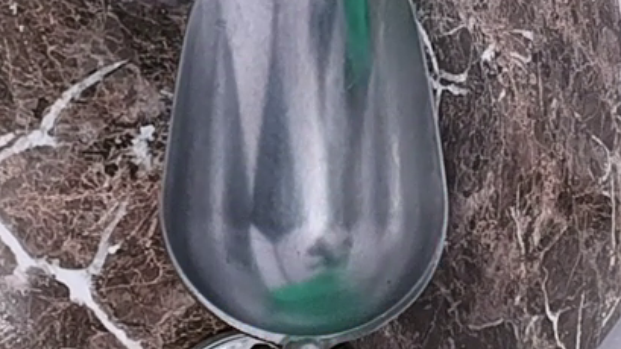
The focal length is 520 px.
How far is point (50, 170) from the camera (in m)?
0.20
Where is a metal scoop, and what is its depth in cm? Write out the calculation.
Location: (304, 205)
Edge pixels: (163, 209), (445, 209)
Span in pixels = 445 - 163 = 282 px
Real span ≈ 5.9 cm
Distance from the camera = focal length * real span / span in pixels = 520 * 5.9 / 282 = 10.9 cm
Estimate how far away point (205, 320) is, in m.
0.24
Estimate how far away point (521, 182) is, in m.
0.35
